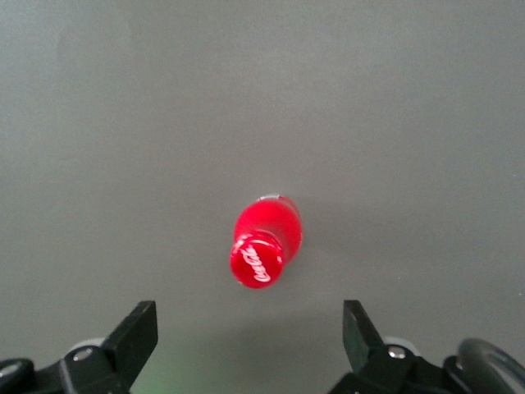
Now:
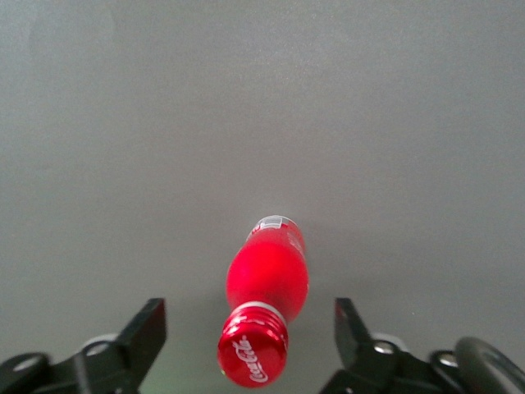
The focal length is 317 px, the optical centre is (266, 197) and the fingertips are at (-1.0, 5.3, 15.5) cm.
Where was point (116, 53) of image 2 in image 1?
[132, 57]
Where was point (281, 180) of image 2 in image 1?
[278, 162]
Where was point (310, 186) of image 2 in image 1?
[304, 167]
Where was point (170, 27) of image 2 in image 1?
[179, 33]
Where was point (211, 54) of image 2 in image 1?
[214, 55]
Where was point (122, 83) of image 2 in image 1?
[138, 82]
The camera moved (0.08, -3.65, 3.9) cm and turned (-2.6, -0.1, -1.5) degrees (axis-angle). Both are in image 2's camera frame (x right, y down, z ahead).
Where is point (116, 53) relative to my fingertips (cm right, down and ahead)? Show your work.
In image 1: (132, 57)
Lens distortion: small
Corrected for the turn = (132, 57) rotated by (2.6, 0.1, 1.5) degrees = (134, 36)
Disparity in x = 134 - 116 = 18 px
Pixels from centre = 134 - 266 = -132 px
Depth = (focal length * move right - pixels from centre * move ahead) / disparity = (317 * 0.08 - (-132) * 3.9) / 18 = (25.36 - (-514.8)) / 18 = 540.16 / 18 = 30.0 cm
Right of the camera: about -14.4 cm
Down from the camera: about -13.8 cm
From the fingertips = (right, down, depth) - fingertips = (-14.4, -13.8, 30.0) - (-1.0, 5.3, 15.5) = (-13.4, -19.1, 14.5) cm
Would closing now pinch that exact spot? no
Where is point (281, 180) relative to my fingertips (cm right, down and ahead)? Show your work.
In image 1: (278, 162)
Lens distortion: small
Corrected for the turn = (278, 162) rotated by (2.6, 0.1, 1.5) degrees = (280, 148)
Disparity in y = 148 - 180 = -32 px
Pixels from centre = 148 - 197 = -49 px
Depth = (focal length * move down - pixels from centre * move ahead) / disparity = (317 * (-3.65) - (-49) * 3.9) / (-32) = (-1157.05 - (-191.1)) / (-32) = -965.95 / (-32) = 30.2 cm
Right of the camera = (x - centre x) * depth / focal length = (281 - 266) * 30.2 / 317 = 1.4 cm
Down from the camera = (y - centre y) * depth / focal length = (180 - 197) * 30.2 / 317 = -1.6 cm
From the fingertips = (right, down, depth) - fingertips = (1.4, -1.6, 30.2) - (-1.0, 5.3, 15.5) = (2.4, -6.9, 14.7) cm
Would closing now pinch that exact spot? no
